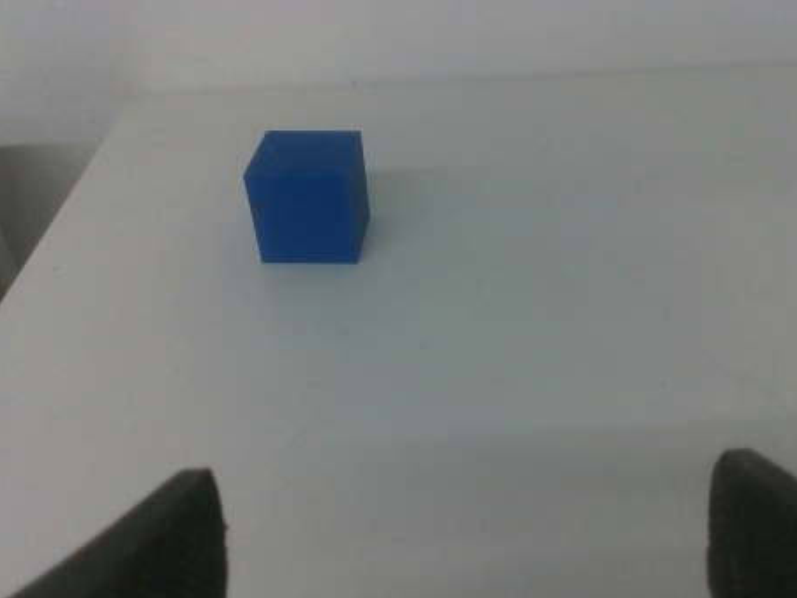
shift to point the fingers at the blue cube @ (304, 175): 6.9 cm to the left, then 0.1 cm up.
